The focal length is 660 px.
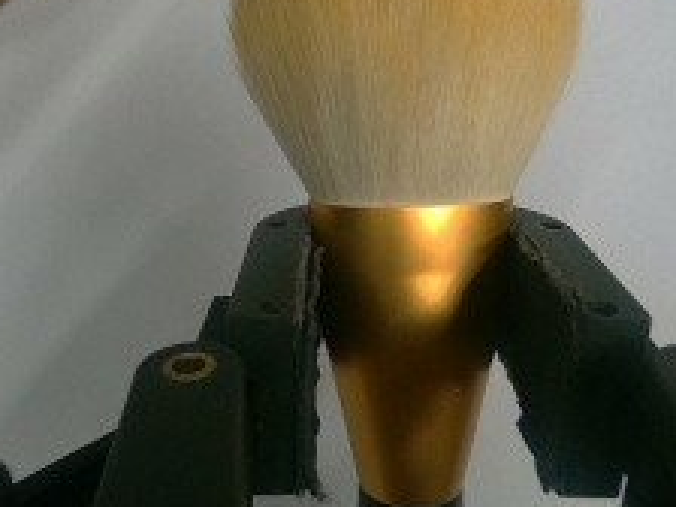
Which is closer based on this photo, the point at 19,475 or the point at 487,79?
the point at 487,79

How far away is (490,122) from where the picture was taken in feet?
0.225

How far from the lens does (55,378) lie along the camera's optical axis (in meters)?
0.147

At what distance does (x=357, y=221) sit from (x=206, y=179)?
3.49 inches

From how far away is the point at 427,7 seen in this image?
0.062 meters

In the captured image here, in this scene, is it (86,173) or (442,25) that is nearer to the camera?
(442,25)

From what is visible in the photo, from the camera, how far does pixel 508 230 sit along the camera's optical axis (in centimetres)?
8.5

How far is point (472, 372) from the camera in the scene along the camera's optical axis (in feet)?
0.280

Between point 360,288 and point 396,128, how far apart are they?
0.070 ft

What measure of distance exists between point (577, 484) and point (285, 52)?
0.057 metres

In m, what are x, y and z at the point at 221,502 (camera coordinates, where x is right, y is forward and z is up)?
(-0.009, 0.053, -0.020)

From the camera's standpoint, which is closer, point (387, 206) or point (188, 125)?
point (387, 206)

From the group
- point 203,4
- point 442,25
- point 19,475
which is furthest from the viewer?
point 203,4

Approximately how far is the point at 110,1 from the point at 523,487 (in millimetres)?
155

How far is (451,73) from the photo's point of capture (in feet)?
0.213

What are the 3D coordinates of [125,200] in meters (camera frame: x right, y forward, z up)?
(-0.050, 0.155, 0.013)

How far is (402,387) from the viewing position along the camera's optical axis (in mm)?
82

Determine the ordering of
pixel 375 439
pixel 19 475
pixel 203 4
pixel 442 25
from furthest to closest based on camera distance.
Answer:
pixel 203 4, pixel 19 475, pixel 375 439, pixel 442 25

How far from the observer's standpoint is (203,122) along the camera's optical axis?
160 millimetres

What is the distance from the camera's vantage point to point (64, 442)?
145 mm

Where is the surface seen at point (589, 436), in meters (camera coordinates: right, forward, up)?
(0.026, 0.069, -0.019)

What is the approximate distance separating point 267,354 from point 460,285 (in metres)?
0.025

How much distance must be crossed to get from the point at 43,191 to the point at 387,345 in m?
0.107
